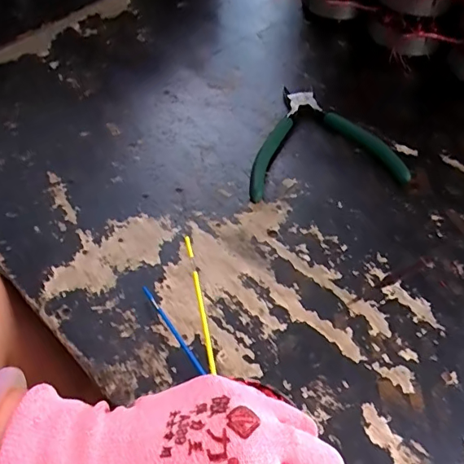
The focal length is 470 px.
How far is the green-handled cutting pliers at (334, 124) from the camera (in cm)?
42.6
